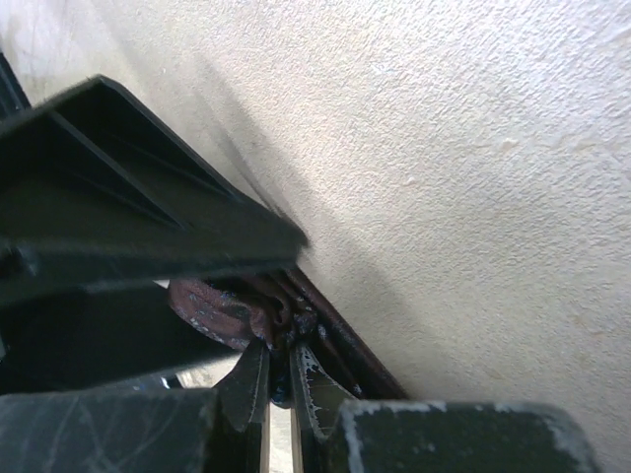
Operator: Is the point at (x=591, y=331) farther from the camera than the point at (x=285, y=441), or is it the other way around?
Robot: The point at (x=285, y=441).
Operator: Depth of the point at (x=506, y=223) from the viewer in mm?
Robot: Roughly 93 mm.
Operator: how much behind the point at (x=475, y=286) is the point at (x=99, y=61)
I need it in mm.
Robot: Roughly 116 mm.
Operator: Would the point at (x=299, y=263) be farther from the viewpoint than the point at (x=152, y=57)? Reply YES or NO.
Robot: NO.
